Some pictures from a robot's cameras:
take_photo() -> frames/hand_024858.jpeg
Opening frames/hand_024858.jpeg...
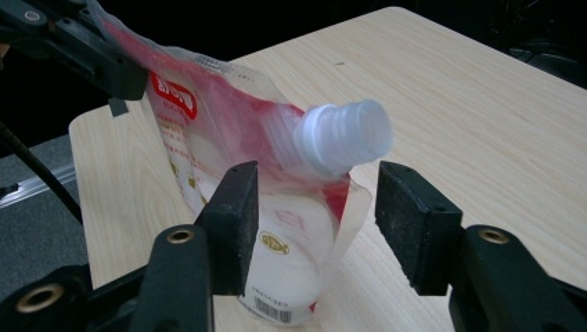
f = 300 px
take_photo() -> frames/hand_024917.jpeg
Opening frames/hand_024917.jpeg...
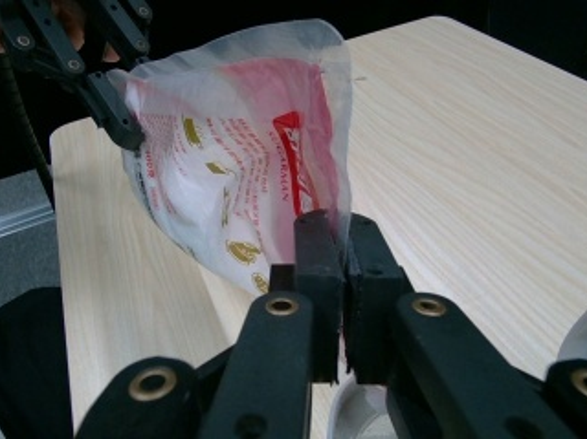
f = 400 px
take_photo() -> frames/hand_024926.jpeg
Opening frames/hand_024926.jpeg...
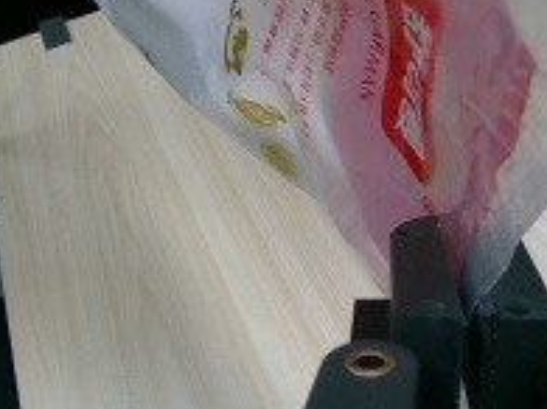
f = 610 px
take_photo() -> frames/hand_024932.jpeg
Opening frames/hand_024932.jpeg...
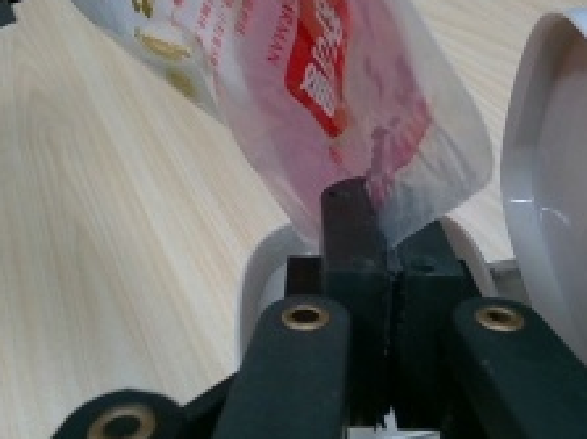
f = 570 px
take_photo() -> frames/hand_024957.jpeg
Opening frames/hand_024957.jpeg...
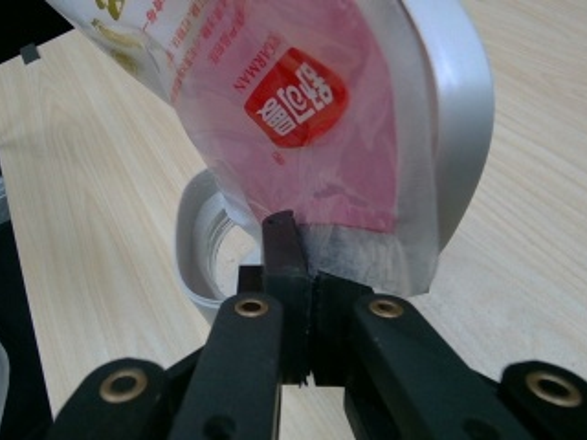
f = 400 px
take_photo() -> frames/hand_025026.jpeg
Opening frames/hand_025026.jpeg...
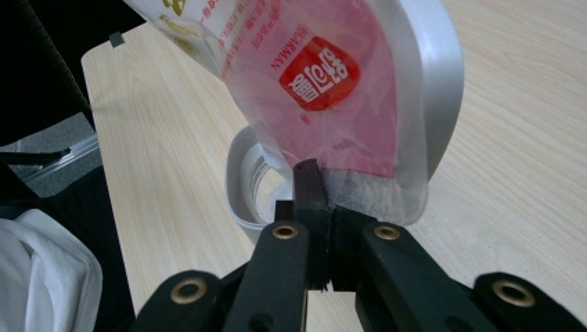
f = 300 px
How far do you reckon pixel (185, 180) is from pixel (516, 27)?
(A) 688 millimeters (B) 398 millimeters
B
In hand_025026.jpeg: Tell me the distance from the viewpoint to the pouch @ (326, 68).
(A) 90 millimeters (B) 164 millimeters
A
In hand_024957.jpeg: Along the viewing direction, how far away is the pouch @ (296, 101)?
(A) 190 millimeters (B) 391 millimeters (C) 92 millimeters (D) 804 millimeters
C
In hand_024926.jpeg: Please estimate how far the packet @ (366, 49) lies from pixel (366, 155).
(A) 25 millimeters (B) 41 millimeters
A
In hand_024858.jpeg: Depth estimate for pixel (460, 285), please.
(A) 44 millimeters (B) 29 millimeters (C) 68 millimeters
C
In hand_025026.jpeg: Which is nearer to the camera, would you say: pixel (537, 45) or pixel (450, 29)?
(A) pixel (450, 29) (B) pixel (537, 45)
A
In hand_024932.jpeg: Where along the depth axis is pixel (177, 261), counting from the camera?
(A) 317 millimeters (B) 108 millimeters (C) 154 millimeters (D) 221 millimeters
A
